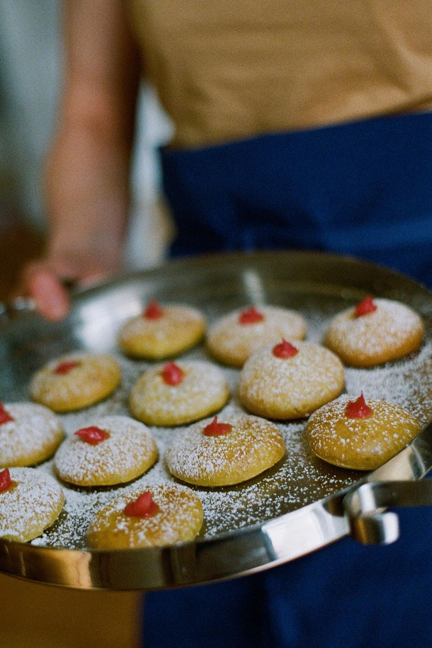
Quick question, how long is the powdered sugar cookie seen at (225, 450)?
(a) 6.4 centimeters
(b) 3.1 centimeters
(a) 6.4 centimeters
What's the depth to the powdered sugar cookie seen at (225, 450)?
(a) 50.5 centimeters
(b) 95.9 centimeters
(a) 50.5 centimeters
